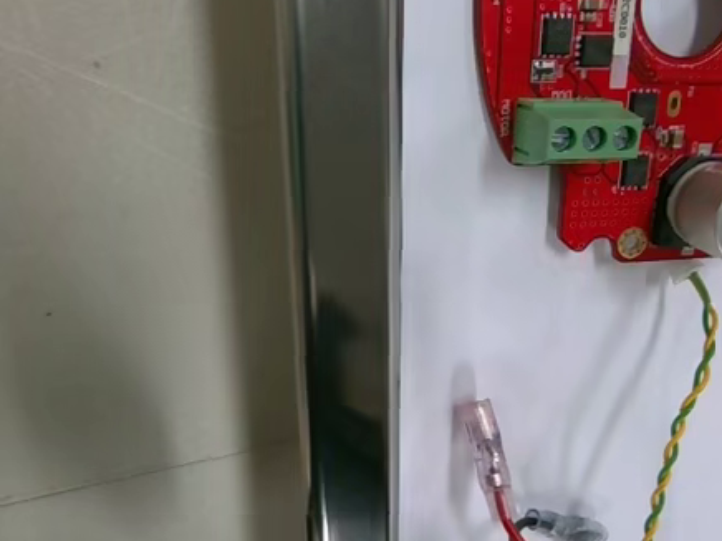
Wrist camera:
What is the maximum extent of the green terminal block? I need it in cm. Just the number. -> 2
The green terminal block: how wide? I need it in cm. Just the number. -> 1
